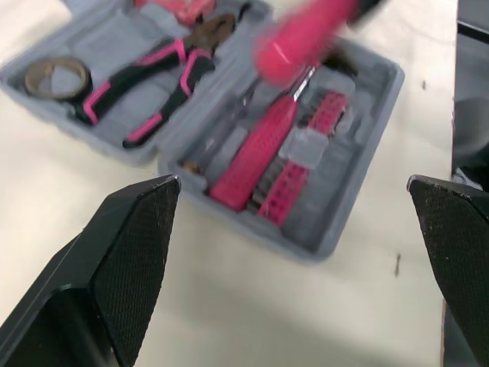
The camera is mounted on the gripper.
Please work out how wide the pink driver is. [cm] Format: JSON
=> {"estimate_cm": 2.1}
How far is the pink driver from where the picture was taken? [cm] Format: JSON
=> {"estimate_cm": 22.1}
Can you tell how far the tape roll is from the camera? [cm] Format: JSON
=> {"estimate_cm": 23.4}
